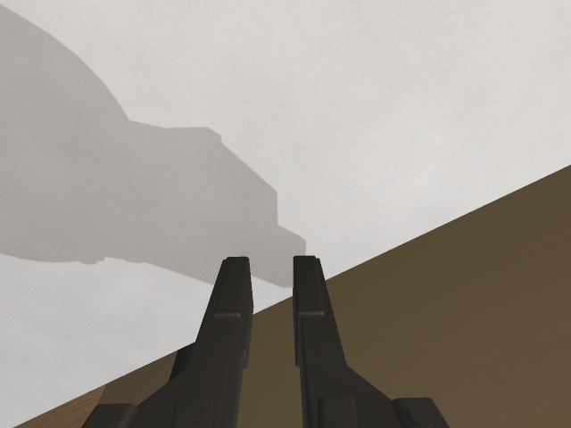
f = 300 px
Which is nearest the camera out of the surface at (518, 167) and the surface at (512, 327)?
the surface at (518, 167)
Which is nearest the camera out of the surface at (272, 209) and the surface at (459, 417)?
the surface at (272, 209)
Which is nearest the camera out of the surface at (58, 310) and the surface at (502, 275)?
the surface at (58, 310)
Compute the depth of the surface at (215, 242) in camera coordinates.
97 millimetres
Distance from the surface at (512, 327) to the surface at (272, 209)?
425 millimetres
